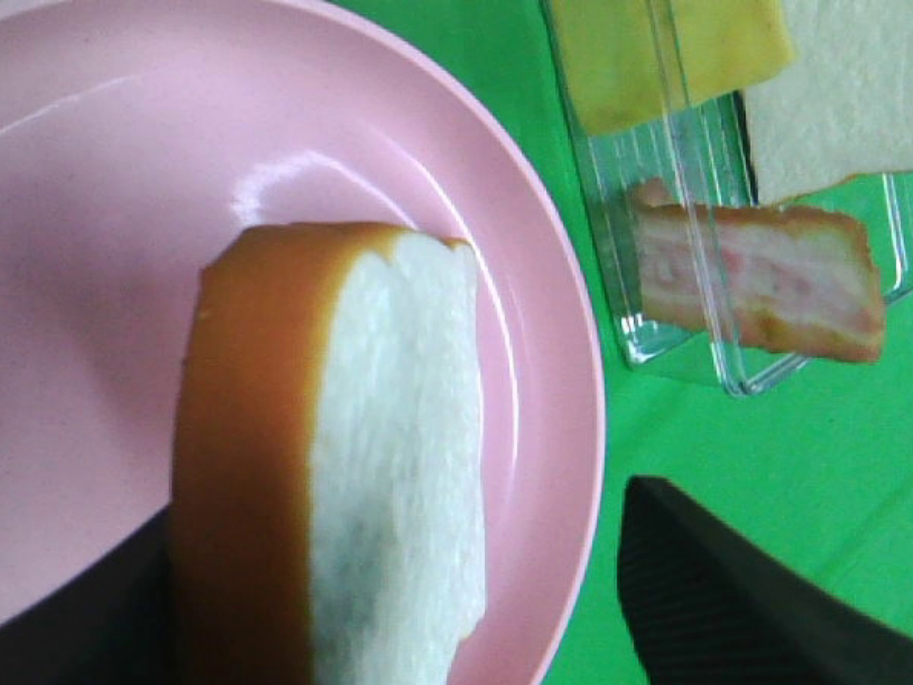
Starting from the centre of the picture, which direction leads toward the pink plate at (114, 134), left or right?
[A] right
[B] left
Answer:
[B] left
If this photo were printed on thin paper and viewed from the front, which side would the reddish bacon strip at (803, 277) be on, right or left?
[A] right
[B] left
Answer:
[A] right
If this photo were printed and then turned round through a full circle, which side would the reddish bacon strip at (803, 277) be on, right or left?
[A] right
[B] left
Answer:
[A] right
